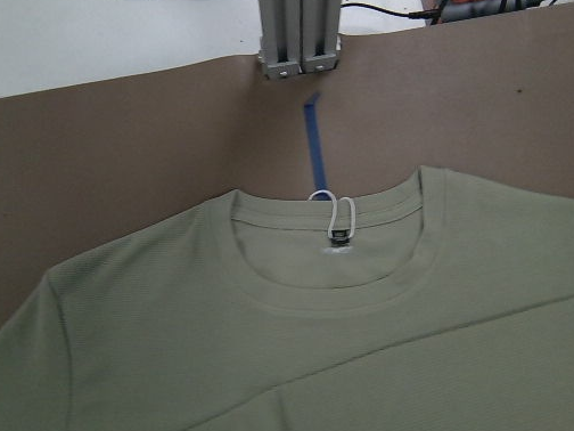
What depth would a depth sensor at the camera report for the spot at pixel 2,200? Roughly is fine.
approximately 46 cm
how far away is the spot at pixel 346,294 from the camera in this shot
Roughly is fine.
approximately 43 cm
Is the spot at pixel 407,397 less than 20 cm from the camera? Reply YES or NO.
NO
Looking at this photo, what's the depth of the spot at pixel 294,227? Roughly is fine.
approximately 44 cm
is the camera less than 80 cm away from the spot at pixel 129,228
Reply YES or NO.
YES
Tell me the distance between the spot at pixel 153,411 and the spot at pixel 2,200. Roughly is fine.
approximately 22 cm
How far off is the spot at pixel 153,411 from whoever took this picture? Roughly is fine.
approximately 41 cm
